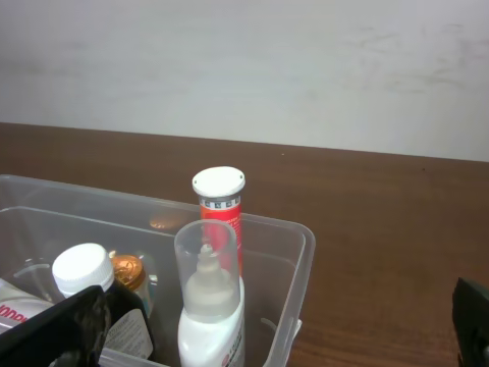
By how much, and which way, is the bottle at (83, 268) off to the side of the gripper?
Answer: 10.6 cm to the left
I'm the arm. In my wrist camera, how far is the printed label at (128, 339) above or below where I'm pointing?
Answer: 12.0 cm down
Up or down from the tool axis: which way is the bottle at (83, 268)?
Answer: down
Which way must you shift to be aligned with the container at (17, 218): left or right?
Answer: left
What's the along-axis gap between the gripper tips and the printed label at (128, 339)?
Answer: approximately 8.7 cm
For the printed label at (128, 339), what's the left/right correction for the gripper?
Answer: 9.5 cm to the left
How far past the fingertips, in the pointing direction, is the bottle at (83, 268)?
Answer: approximately 7.8 cm
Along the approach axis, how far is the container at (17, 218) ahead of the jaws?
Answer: approximately 21.1 cm
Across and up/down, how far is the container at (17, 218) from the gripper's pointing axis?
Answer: 25.2 cm to the left, 9.9 cm down
